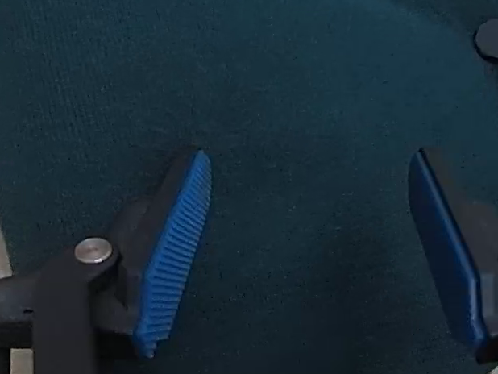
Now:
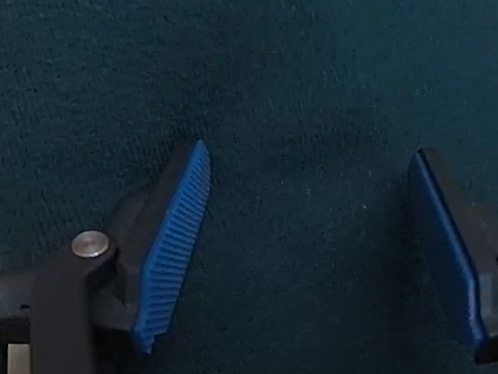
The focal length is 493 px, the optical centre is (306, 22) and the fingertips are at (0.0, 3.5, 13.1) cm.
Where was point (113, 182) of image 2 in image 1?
[115, 191]
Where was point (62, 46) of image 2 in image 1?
[72, 71]
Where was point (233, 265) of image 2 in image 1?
[227, 273]
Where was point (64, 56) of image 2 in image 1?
[73, 80]
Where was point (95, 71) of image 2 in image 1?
[101, 93]
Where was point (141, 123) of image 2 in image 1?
[142, 138]
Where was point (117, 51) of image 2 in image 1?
[121, 78]
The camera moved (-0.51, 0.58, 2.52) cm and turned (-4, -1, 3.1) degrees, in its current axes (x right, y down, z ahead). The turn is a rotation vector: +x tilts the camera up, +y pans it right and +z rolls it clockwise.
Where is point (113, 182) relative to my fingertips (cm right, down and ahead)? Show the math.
In image 1: (115, 191)
Lens distortion: too large to triangulate
Estimated depth ≈ 11.3 cm
Right of the camera ≈ -4.9 cm
Down from the camera ≈ 4.0 cm
Offset = (right, down, depth) − fingertips = (-4.9, 4.0, 11.3) − (0.0, 3.5, 13.1) = (-4.9, 0.5, -1.8) cm
If I closed now, would that point be between the fingertips? maybe
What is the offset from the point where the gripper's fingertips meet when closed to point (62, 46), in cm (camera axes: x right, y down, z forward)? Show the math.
In image 1: (72, 71)
Lens distortion: significant, but it mostly cancels in the depth
Corrected for the turn = (72, 71) rotated by (4, 1, -3.1) degrees = (86, 48)
Disparity in x = 86 − 62 = 24 px
Pixels from centre = 86 − 306 = -220 px
Depth = (focal length × move right − pixels from centre × move ahead) / disparity = (493 × (-0.51) − (-220) × 2.52) / 24 = (-251.43 − (-554.4)) / 24 = 302.97 / 24 = 12.6 cm
Right of the camera ≈ -6.8 cm
Down from the camera ≈ 0.7 cm
Offset = (right, down, depth) − fingertips = (-6.8, 0.7, 12.6) − (0.0, 3.5, 13.1) = (-6.8, -2.8, -0.5) cm
If I closed now, would that point be between the fingertips? no
